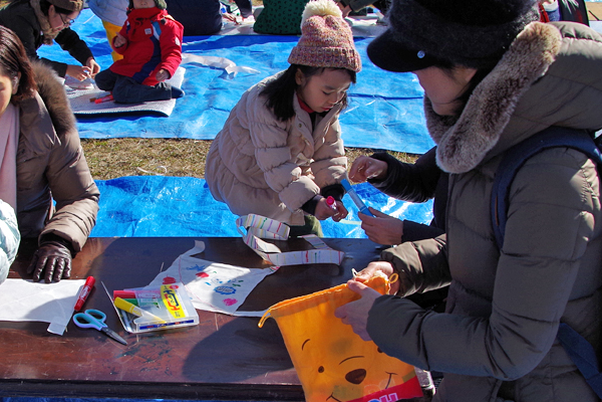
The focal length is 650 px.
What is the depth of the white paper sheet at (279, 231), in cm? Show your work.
Edges: (236, 220), (341, 262)
Real size parallel to the image plane: about 40.9 cm
Apparent size = sqrt((341 - 236)^2 + (262 - 220)^2) = 113 px
Depth = focal length * real size / apparent size = 650 * 40.9 / 113 = 235.3 cm
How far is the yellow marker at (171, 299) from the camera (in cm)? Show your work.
Edges: (166, 284), (177, 318)
Real size parallel to the image plane: about 11.1 cm
Apparent size = sqrt((177 - 166)^2 + (318 - 284)^2) = 36 px
Depth = focal length * real size / apparent size = 650 * 11.1 / 36 = 200.4 cm
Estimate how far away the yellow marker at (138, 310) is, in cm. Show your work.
Edges: (112, 300), (164, 322)
Real size parallel to the image plane: about 17.2 cm
Apparent size = sqrt((164 - 112)^2 + (322 - 300)^2) = 56 px
Depth = focal length * real size / apparent size = 650 * 17.2 / 56 = 199.6 cm
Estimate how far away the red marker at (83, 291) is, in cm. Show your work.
Edges: (93, 276), (75, 312)
Real size parallel to the image plane: about 12.8 cm
Apparent size = sqrt((93 - 75)^2 + (312 - 276)^2) = 40 px
Depth = focal length * real size / apparent size = 650 * 12.8 / 40 = 208.0 cm
